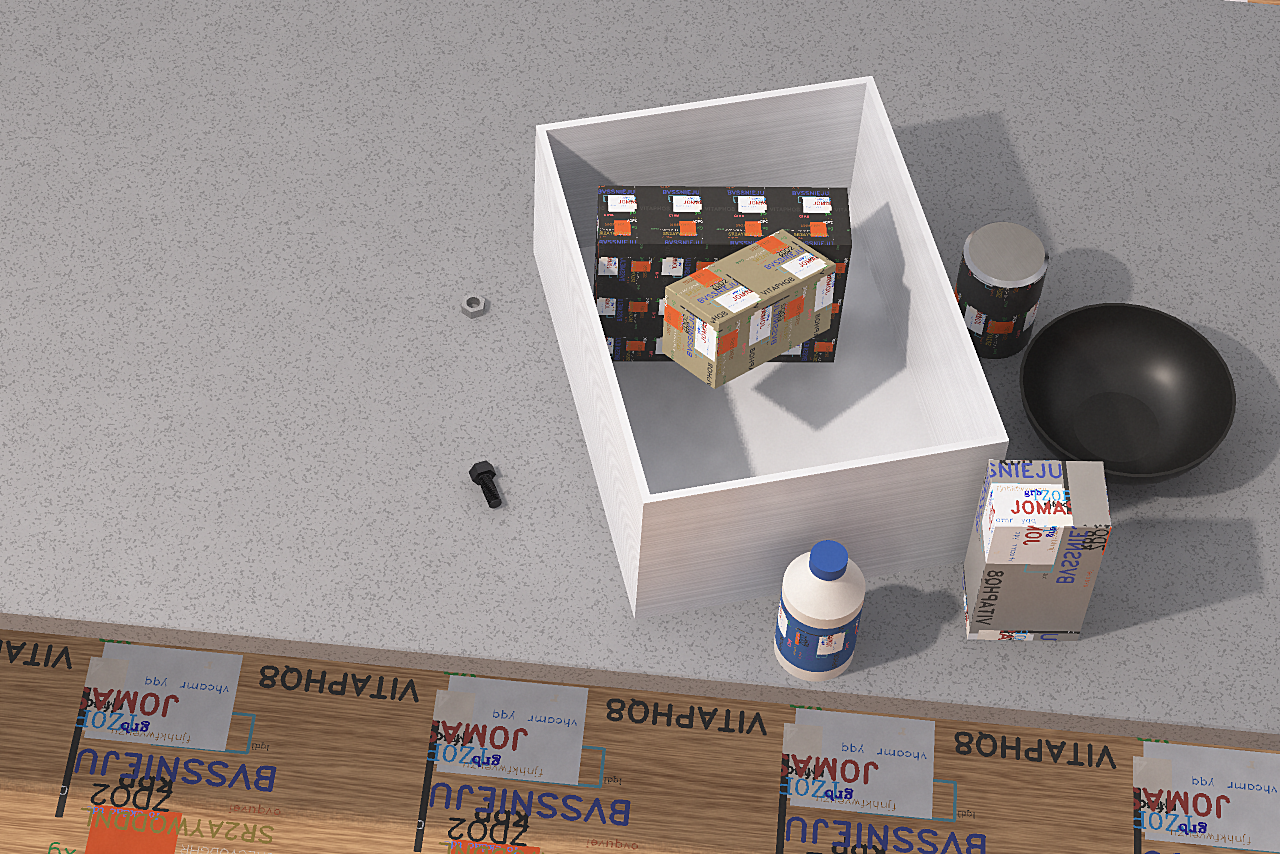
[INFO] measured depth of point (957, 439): 2.51 m.
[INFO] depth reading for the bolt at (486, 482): 2.54 m.
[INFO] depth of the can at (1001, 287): 2.57 m.
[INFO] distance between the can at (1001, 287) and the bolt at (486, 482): 0.47 m.
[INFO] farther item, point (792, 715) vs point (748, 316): Point (792, 715).
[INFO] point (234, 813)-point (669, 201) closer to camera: Point (669, 201).
